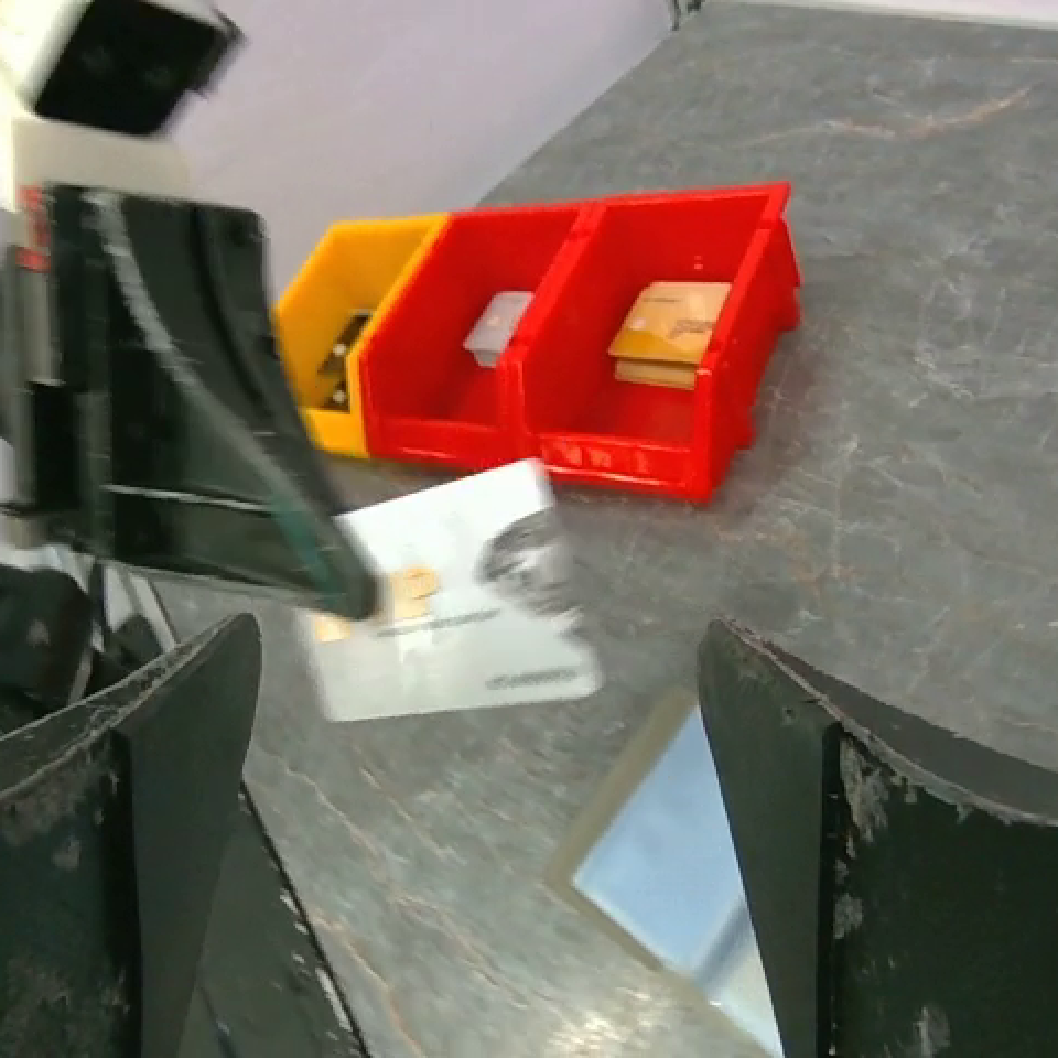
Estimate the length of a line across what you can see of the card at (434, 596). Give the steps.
Physical size ≈ 5.3 cm
Endpoints: (407, 496), (465, 709)
Apparent size = sqrt((465 - 407)^2 + (709 - 496)^2) = 221 px
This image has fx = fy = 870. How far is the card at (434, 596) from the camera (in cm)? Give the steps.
Distance = focal length * physical size / apparent size = 870 * 5.3 / 221 = 20.9 cm
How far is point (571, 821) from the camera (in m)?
0.402
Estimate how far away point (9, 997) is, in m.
0.070
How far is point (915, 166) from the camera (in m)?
0.543
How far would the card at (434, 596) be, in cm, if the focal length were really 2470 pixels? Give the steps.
Distance = focal length * physical size / apparent size = 2470 * 5.3 / 221 = 59.2 cm
